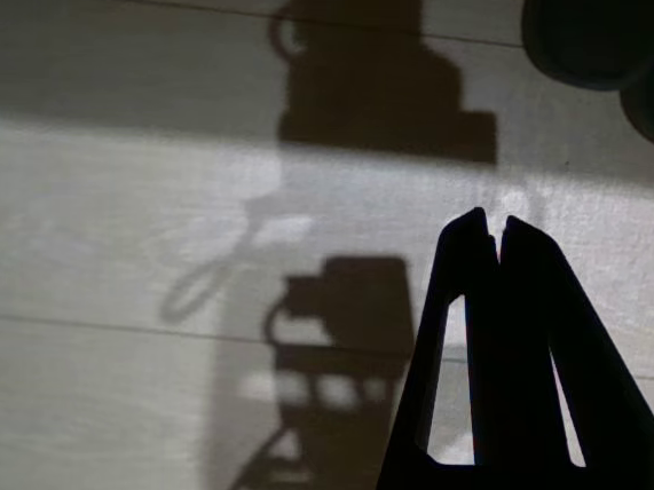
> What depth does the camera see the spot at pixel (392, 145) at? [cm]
45.0 centimetres.
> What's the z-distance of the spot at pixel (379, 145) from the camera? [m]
0.451 metres from the camera.
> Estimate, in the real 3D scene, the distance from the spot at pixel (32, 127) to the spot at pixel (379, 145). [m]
Roughly 0.206 metres in a straight line.
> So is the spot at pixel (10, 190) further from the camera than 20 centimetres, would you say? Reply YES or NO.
YES
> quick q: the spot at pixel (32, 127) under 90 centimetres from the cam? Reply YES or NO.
YES
